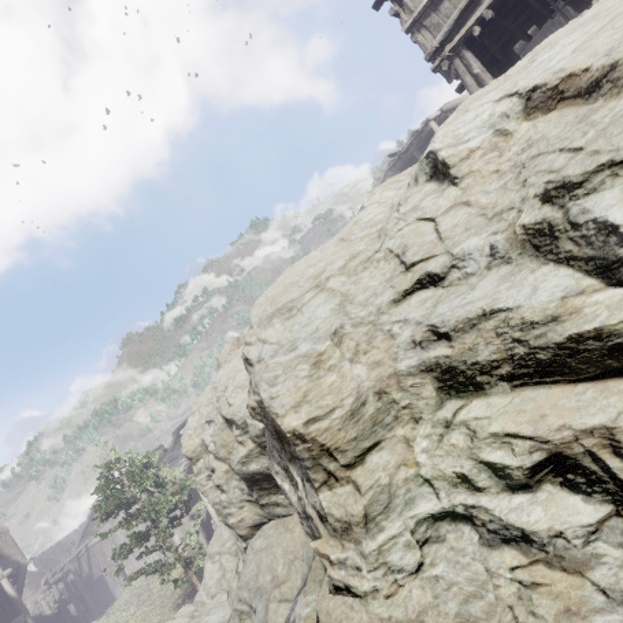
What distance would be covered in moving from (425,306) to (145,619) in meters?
28.7

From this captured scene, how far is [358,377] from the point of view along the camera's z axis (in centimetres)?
429

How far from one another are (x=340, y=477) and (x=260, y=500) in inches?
236

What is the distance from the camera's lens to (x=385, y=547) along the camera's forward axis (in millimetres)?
3807

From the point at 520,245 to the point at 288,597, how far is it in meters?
7.07

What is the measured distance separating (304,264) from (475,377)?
122 inches

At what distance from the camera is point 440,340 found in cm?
383

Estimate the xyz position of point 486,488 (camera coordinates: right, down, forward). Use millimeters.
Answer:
(1450, 1475, 3626)

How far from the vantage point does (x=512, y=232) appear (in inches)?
148

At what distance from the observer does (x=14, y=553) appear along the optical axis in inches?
1138

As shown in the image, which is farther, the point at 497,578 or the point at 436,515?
the point at 436,515

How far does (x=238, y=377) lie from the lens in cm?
949

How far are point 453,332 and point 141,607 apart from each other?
110ft

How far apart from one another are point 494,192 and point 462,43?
9.01 m

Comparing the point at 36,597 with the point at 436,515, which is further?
the point at 36,597

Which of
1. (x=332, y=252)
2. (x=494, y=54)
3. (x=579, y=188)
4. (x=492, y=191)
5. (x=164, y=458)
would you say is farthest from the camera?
(x=164, y=458)

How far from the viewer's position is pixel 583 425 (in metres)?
3.14

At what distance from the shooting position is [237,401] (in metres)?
9.06

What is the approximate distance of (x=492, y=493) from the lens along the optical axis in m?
3.61

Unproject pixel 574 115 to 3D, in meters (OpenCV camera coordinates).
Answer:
(2.20, -1.63, 3.79)

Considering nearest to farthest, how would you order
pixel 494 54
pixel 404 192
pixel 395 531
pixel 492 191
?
pixel 395 531 → pixel 492 191 → pixel 404 192 → pixel 494 54

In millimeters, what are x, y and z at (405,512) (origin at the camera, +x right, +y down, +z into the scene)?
(841, 1809, 3883)

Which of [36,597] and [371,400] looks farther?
[36,597]
